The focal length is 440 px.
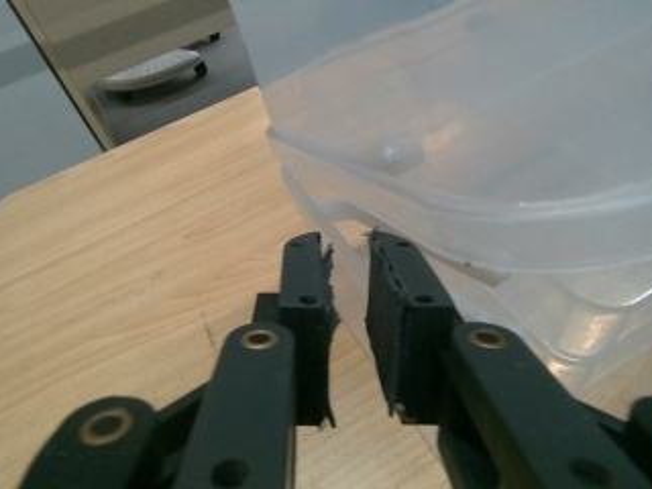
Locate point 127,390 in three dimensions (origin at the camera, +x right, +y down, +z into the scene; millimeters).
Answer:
(-124, 91, 268)

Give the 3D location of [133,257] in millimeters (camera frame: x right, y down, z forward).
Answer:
(-154, 11, 345)

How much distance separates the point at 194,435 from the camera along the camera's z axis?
0.05 metres

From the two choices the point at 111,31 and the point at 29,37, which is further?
the point at 111,31

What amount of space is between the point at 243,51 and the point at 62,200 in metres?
1.72

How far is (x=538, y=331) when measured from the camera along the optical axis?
25.4 cm

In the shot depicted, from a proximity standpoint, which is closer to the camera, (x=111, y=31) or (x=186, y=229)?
(x=186, y=229)

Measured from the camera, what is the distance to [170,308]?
305 millimetres

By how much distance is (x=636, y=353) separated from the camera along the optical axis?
0.785ft

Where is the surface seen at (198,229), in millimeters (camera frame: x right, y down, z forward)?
(-104, -12, 356)

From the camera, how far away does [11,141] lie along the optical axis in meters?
1.20

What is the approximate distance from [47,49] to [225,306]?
4.028ft

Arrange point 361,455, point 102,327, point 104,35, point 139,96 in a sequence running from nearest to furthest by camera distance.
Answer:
point 361,455 → point 102,327 → point 104,35 → point 139,96

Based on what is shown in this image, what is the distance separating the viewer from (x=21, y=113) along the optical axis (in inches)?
46.15

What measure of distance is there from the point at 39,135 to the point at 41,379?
1.21 meters

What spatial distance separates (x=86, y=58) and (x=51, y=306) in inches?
45.48

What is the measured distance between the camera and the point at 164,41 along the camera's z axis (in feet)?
4.23

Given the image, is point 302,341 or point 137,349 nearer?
point 302,341

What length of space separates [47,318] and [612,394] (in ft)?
1.18

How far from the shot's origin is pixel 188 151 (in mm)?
433

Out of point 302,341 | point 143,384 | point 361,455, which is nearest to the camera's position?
point 302,341

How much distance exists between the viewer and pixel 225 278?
31.7 centimetres

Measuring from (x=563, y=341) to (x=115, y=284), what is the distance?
0.30 meters
